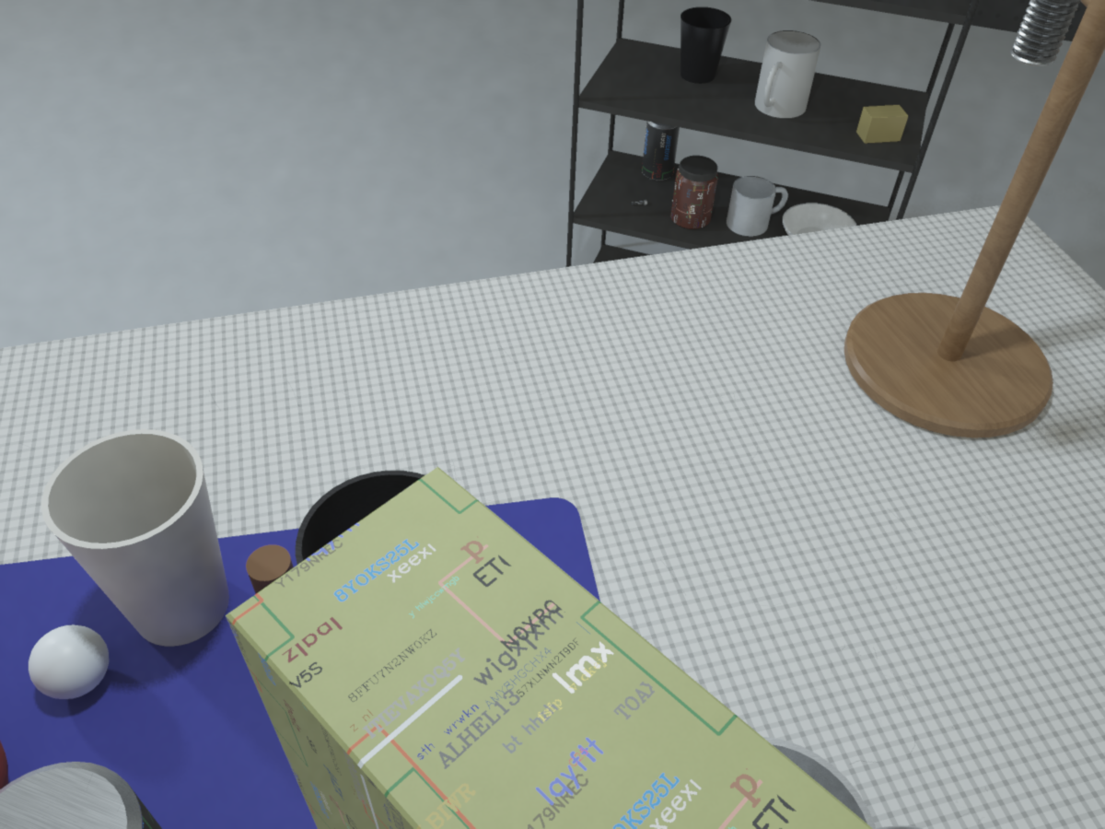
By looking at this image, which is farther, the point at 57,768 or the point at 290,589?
the point at 57,768

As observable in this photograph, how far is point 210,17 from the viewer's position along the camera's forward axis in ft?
9.683

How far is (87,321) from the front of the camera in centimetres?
195.2

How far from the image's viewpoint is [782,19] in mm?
3043

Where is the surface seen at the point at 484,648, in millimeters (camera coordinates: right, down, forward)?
(-14, 48, 190)

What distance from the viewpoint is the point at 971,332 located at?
657 mm

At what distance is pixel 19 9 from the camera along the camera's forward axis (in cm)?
295.9

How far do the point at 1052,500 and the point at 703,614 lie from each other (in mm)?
253

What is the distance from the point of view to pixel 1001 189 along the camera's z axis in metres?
2.383

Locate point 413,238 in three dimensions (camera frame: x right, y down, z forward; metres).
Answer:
(-0.323, -0.411, 2.180)

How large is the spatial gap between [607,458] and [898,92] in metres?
1.354

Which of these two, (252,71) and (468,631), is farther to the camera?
(252,71)

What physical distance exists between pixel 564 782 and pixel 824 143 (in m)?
1.544

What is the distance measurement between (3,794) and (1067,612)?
21.42 inches

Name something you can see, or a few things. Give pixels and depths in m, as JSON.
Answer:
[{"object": "cup", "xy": [130, 504], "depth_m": 0.507}]

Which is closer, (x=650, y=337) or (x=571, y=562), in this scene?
(x=571, y=562)

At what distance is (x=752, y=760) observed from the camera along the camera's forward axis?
0.576 ft

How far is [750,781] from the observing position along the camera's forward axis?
173 mm
